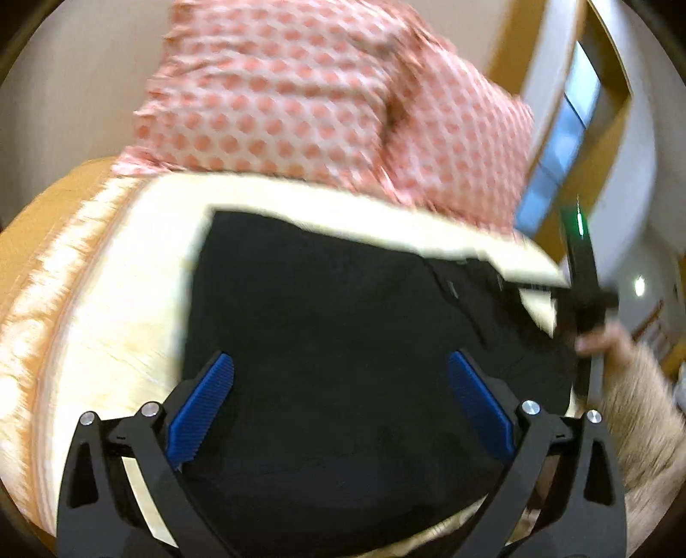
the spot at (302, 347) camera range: 0.16 m
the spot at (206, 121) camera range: 0.32 m
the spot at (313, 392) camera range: 0.14 m
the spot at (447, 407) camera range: 0.15 m
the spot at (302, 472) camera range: 0.10 m
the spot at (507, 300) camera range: 0.26 m
